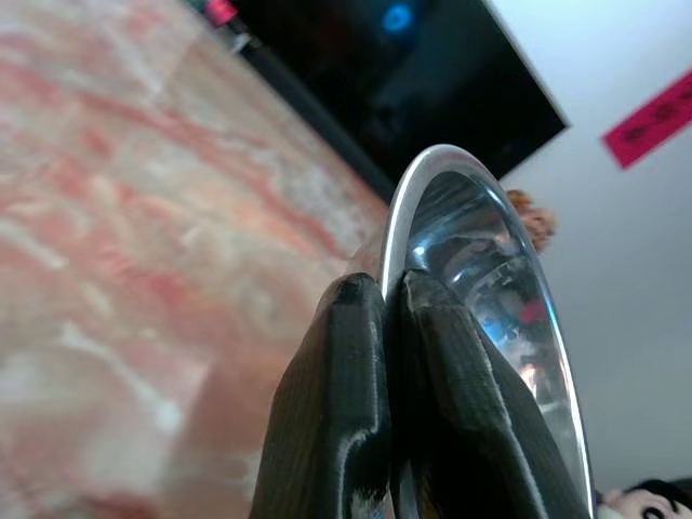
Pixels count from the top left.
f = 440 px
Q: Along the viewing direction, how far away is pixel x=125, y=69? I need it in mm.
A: 427
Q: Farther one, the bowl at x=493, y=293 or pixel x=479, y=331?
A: bowl at x=493, y=293
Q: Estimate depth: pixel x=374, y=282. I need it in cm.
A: 8.9
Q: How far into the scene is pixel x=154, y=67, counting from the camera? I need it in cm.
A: 47.8
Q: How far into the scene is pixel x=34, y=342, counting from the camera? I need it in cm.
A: 18.6
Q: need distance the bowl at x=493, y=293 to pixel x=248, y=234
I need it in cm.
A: 24.6
